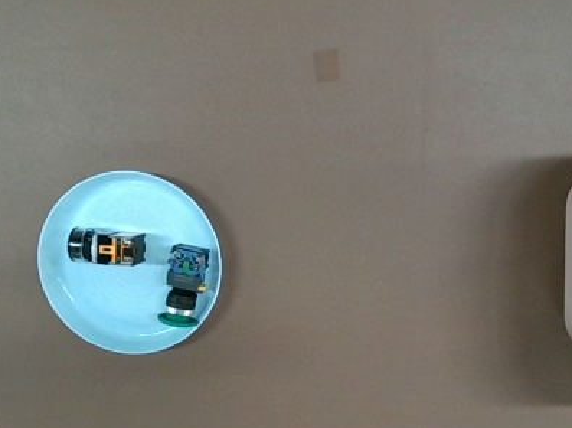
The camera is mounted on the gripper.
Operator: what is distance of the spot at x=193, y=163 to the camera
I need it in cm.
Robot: ~56.4 centimeters
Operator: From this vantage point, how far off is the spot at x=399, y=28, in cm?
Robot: ~53.5 centimeters
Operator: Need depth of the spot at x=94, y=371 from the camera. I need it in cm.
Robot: ~59.1 centimeters
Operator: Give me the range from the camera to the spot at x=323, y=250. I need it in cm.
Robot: ~55.9 centimeters
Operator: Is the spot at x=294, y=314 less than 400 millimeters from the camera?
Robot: no
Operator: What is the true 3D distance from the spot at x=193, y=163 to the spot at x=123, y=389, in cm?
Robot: ~25.1 centimeters
